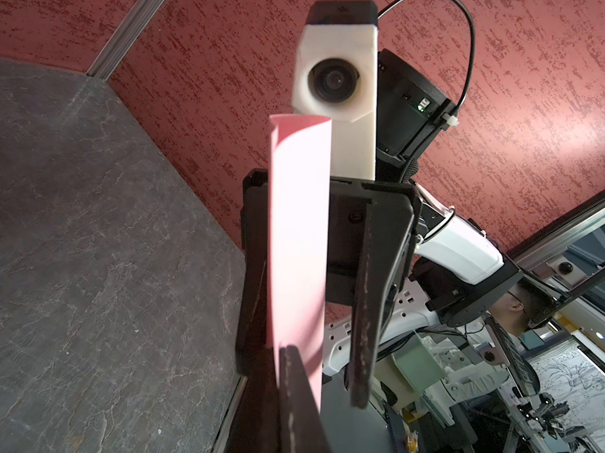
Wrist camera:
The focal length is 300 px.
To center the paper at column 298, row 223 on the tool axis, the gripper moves 0.5 centimetres to the right and 4.3 centimetres up.
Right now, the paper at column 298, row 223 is 4.4 centimetres from the gripper tips.
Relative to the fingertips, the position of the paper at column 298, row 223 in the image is higher.
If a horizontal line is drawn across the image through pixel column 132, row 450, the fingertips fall above it.
